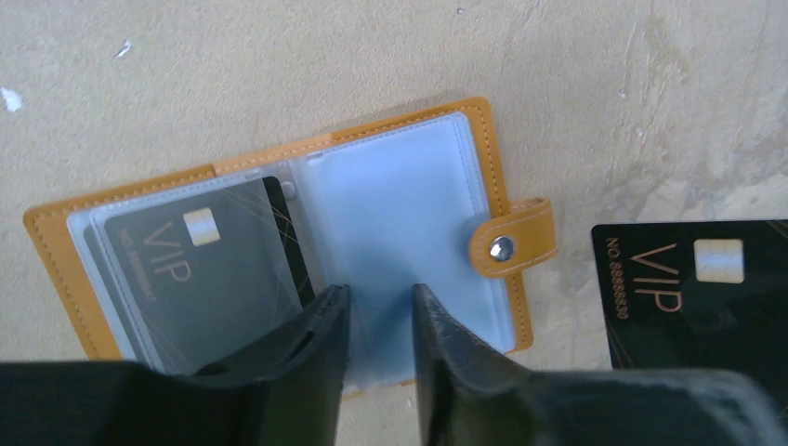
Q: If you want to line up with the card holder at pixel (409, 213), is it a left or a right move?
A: I'm going with right.
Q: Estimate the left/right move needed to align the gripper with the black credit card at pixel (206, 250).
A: Should be 5.6cm left.
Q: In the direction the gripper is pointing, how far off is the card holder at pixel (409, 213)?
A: Roughly 1.9cm ahead of the tips.
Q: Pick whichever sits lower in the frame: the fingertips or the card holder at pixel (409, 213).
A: The fingertips are lower in the frame.
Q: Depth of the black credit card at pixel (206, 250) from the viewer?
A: Approximately 13.2cm.
